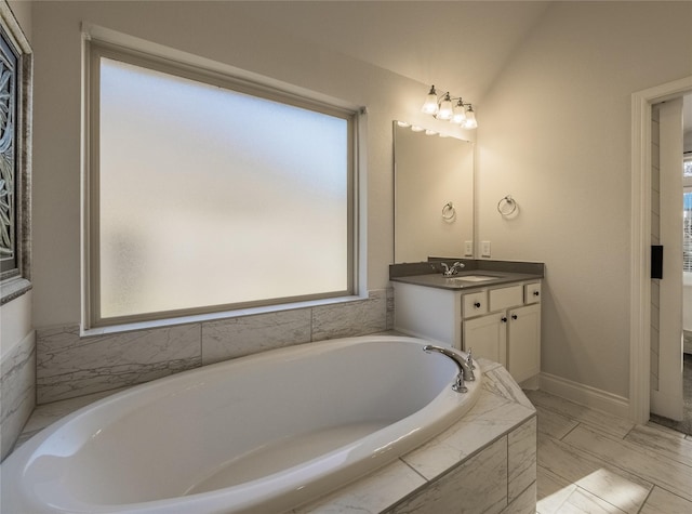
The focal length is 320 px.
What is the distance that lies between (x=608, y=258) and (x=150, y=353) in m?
2.63

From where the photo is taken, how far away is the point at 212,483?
4.21 ft

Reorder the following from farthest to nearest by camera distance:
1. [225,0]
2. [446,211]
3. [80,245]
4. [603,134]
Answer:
[446,211]
[603,134]
[225,0]
[80,245]

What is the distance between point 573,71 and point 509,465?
7.99ft

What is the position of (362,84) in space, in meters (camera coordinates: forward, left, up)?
(2.07, -0.11, 1.13)

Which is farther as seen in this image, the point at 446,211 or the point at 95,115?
the point at 446,211

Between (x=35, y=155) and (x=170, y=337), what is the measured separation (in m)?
0.89

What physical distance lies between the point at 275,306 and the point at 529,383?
6.45ft

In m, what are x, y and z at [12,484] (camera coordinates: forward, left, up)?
(0.71, 0.75, -0.51)

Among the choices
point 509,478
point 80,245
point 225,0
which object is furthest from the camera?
point 225,0

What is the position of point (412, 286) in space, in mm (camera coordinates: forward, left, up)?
(2066, -435, -191)

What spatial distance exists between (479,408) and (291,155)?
1668 mm

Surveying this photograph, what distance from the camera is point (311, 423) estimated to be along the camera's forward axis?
1.59 metres

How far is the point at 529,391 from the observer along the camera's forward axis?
2.35 m

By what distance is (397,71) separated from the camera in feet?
7.23

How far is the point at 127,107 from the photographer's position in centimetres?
150

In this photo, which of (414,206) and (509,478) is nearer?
(509,478)

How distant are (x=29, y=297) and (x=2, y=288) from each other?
350 mm

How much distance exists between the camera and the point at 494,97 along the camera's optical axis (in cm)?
256

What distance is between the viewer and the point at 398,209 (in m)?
2.26

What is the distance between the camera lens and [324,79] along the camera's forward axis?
192 cm

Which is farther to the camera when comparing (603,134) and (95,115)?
(603,134)

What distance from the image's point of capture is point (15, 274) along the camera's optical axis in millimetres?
1039
